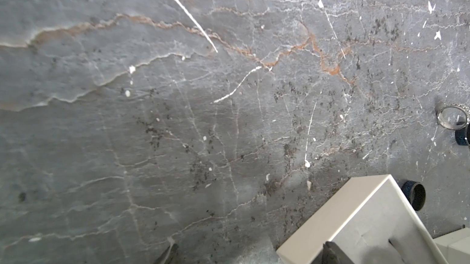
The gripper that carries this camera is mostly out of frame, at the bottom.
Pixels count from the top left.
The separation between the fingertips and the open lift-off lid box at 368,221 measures 0.06 m.
